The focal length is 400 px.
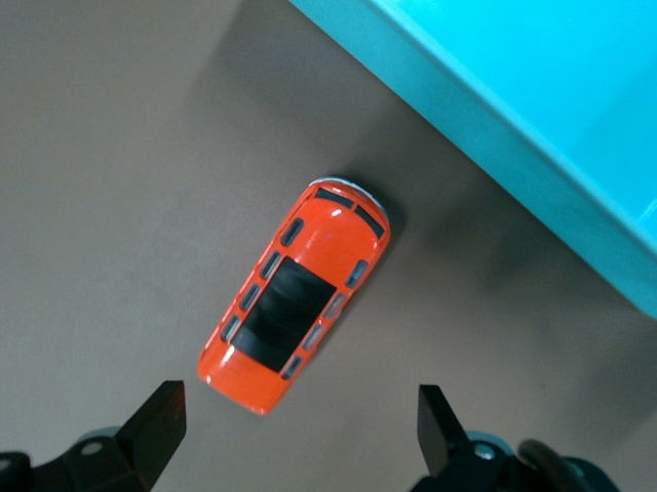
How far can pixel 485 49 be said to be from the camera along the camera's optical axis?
209 millimetres

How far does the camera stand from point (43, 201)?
0.230 m

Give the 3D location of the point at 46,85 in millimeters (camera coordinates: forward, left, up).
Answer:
(220, 159, 91)

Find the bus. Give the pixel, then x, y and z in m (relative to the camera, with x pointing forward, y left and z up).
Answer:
(297, 296), at (0.181, 0.015, -0.022)

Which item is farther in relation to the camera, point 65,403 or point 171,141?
point 65,403

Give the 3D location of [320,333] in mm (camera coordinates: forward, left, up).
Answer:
(189, 5, -41)

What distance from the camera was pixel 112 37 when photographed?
0.707 feet

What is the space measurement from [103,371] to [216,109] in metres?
0.174

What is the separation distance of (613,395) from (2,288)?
14.74 inches

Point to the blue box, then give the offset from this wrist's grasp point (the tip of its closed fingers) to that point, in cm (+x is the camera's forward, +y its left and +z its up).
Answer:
(513, 134), offset (-3.9, -6.9, 9.6)

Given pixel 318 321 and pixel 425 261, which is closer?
pixel 318 321

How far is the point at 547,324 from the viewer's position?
0.760 ft

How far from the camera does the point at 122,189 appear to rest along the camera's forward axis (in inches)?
8.96

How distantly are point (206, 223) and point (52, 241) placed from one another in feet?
0.308

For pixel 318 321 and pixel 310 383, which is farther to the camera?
pixel 310 383

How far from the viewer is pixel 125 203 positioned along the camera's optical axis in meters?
0.229

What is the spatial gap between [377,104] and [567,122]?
103 mm

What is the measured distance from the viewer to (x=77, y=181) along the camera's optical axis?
0.747 feet

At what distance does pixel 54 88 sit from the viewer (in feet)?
0.723
